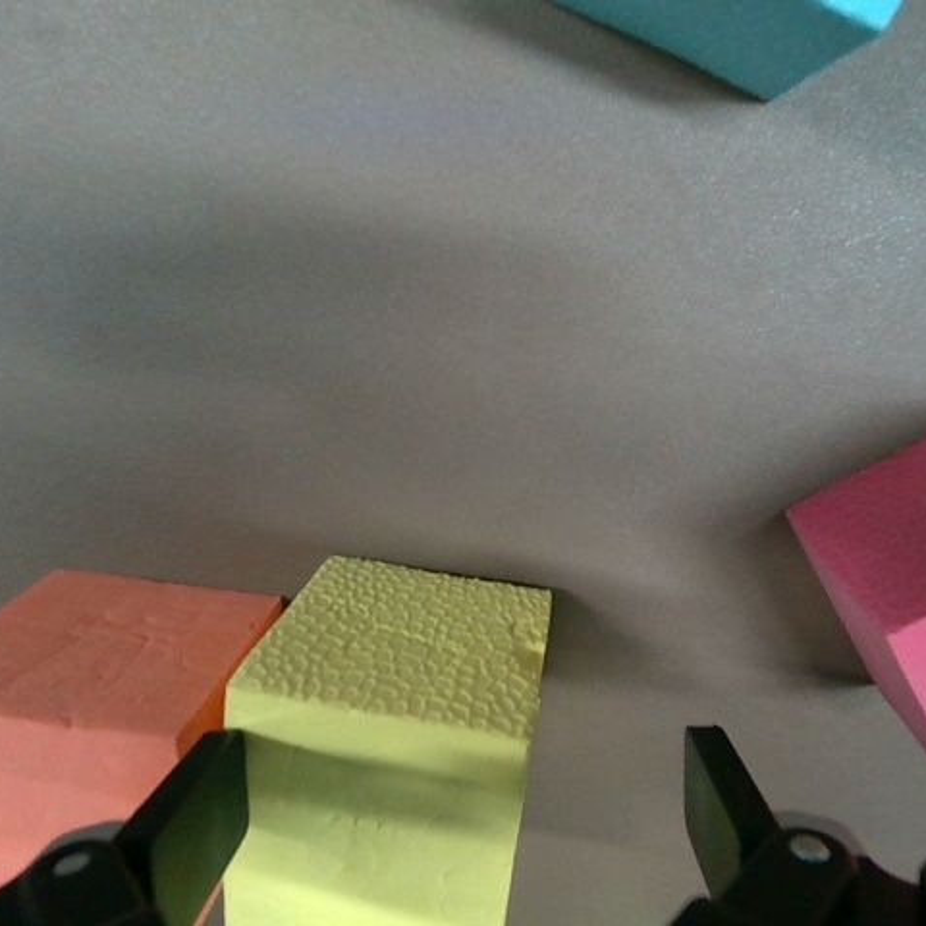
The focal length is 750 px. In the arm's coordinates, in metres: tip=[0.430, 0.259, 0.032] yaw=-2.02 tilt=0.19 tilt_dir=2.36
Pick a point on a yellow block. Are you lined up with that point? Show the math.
Yellow block: pixel (384, 755)
Where the gripper would land: (466, 737)
Error right in the image ≈ -0.011 m
Error up in the image ≈ 0.017 m (measured in the arm's xy plane; from this camera angle, the point appears below the landing spot)
Image right, in the arm's axes = (cos(yaw), sin(yaw)) = (cos(-2.02), sin(-2.02)) = (-0.434, -0.901)
Image up, in the arm's axes = (-sin(yaw), cos(yaw)) = (0.901, -0.434)
Move = error right · image right + error up · image up = -0.011 · (-0.434, -0.901) + 0.017 · (0.901, -0.434) = (0.020, 0.003) m
Target = tip + move = (0.430, 0.259) + (0.020, 0.003) = (0.450, 0.262) m
Length of the move = √(0.020² + 0.003²) = 0.02022 m
Lined up (within 0.02 m)? 0.02022 ≥ 0.02, so no
